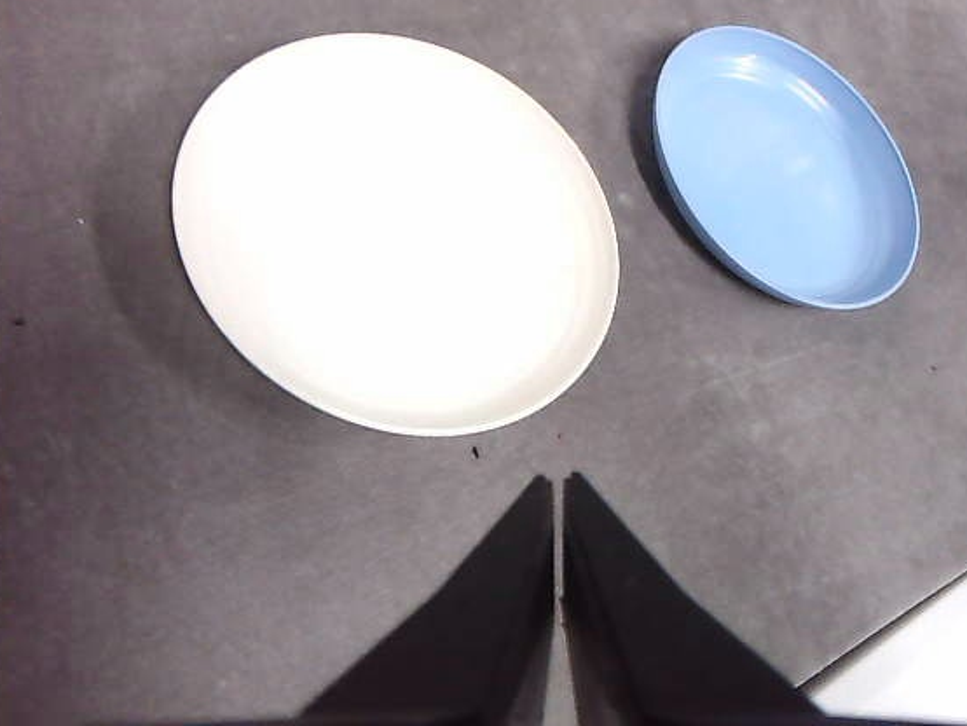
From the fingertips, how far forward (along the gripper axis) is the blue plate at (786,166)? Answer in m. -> 0.412 m ahead.
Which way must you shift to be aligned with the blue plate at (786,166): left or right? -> Right, that's it.
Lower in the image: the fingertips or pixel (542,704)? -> Pixel (542,704) is lower in the image.
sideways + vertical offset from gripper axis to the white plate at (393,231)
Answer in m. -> Move 0.079 m left and 0.025 m down.
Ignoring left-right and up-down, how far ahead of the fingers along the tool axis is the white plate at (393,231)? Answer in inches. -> 10.1 in more.
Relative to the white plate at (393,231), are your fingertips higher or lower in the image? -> The fingertips are lower in the image.
